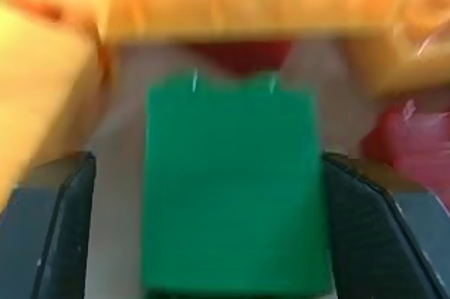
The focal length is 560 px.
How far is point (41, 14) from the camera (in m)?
0.111
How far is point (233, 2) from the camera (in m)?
0.099
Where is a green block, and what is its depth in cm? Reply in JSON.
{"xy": [236, 189], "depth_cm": 9.9}
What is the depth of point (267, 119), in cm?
10.5
